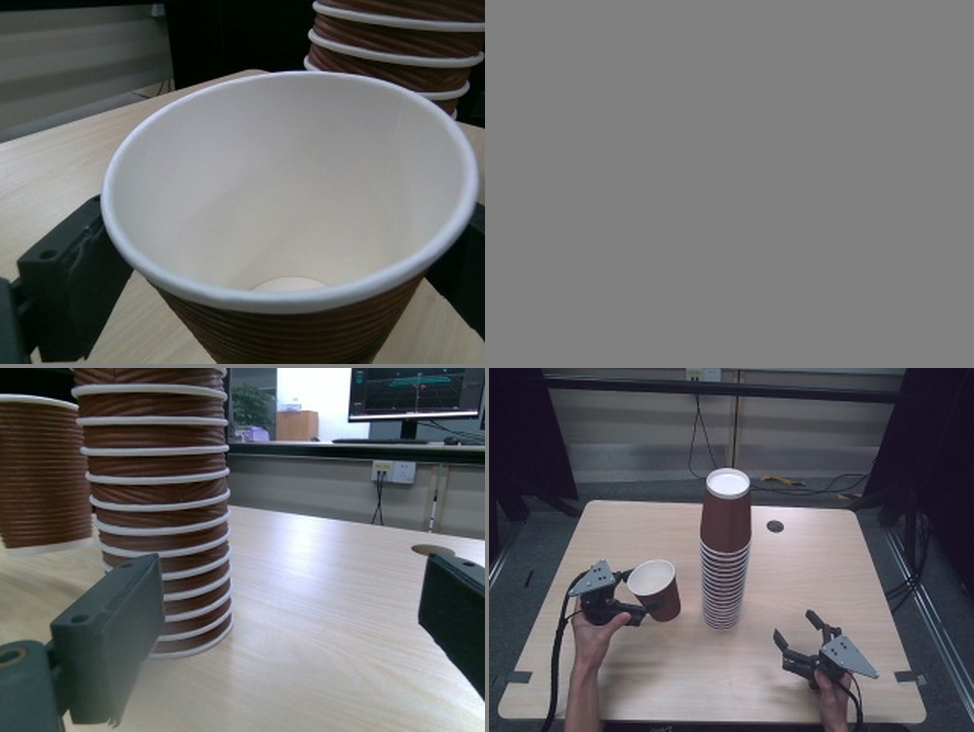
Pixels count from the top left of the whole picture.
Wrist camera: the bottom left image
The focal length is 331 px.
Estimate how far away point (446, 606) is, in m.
0.089
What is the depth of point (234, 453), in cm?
176.7
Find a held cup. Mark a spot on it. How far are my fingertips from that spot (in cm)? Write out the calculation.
Where the fingertips would meet: pixel (289, 568), depth ≈ 11.2 cm
Held cup: pixel (33, 474), depth ≈ 23.2 cm
Ahead = object depth - fingertip depth = 23.2 - 11.2 = 12.0 cm
Right of the fingertips ≈ -17.2 cm
Down from the fingertips ≈ -5.9 cm
Total distance = √(ahead² + right² + down²) = √(12.0² + (-17.2)² + (-5.9)²) = 21.8 cm
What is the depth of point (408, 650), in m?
0.217
